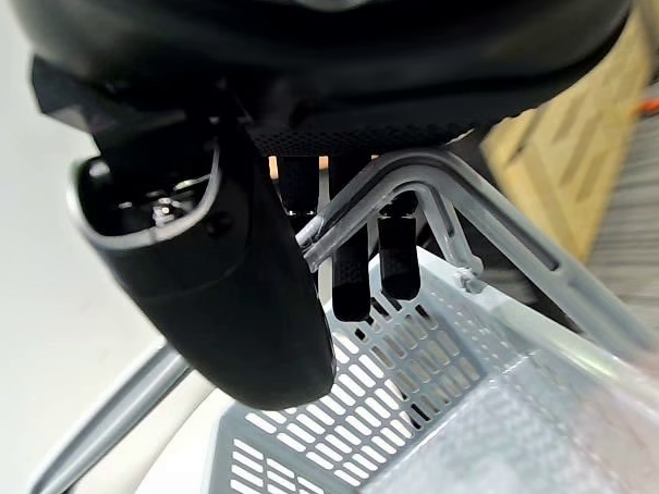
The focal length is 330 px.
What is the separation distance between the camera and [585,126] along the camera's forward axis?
3.135 feet

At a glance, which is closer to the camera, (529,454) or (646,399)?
(646,399)

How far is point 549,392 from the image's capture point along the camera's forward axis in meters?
0.209

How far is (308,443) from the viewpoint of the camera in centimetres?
31.1

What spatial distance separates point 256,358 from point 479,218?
7.8cm

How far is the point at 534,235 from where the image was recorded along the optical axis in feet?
0.335

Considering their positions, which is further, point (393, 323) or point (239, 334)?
point (393, 323)

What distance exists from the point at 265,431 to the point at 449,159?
0.291 meters

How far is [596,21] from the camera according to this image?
53 millimetres

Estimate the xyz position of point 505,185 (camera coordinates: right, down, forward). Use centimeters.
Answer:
(35.6, -12.4, 67.7)

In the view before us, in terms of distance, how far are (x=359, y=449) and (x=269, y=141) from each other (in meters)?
0.334

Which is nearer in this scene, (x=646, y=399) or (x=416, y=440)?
(x=646, y=399)

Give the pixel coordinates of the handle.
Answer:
(411, 180)

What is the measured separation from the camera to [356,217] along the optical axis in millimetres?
95

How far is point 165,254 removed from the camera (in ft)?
0.170

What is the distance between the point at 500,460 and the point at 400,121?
0.965 ft

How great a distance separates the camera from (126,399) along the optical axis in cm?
10.3

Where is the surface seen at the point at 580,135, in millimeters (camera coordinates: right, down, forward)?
(687, -306, 928)
